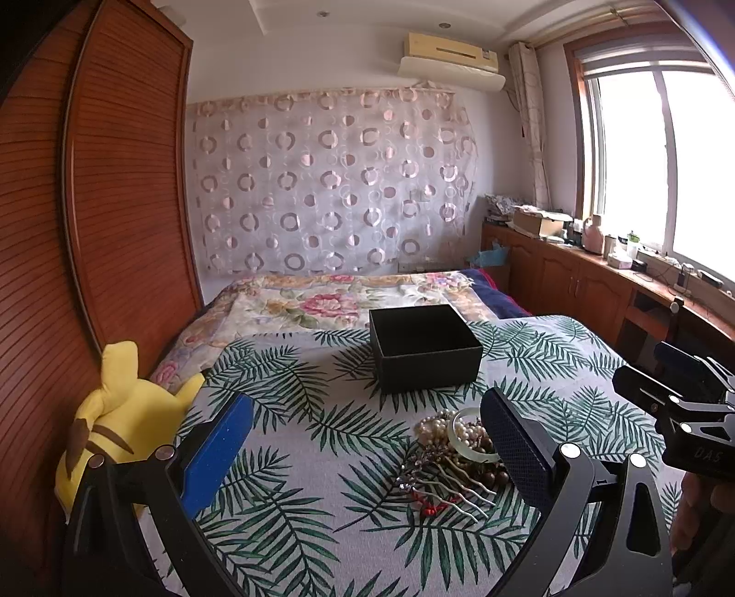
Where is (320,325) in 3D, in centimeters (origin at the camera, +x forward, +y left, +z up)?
(105.4, 17.4, -5.0)

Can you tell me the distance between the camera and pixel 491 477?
0.207 m

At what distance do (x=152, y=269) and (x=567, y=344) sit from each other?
4.153 ft

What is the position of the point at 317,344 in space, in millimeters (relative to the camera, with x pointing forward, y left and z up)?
(440, 79, -51)

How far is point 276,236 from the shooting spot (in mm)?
2041

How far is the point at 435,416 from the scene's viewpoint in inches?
11.58

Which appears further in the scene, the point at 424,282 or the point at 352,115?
the point at 352,115

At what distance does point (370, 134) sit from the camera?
1805 millimetres

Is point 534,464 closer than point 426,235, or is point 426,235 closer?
point 534,464

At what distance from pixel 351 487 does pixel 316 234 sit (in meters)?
2.042

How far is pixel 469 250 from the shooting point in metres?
2.265

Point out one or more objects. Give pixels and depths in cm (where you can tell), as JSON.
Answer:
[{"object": "floral blanket", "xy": [345, 299], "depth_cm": 131.1}, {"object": "open black box", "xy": [425, 349]}, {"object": "yellow plush toy", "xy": [120, 413]}, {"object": "wooden wardrobe", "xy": [92, 184]}, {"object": "metal hair comb", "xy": [453, 489], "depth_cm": 21.1}]

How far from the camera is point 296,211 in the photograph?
1.987 m

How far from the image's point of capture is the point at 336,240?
2125mm

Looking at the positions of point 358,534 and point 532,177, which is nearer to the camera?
point 358,534

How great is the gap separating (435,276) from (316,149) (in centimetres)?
127.6

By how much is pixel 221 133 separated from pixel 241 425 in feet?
7.651

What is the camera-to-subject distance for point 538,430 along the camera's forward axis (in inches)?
2.94
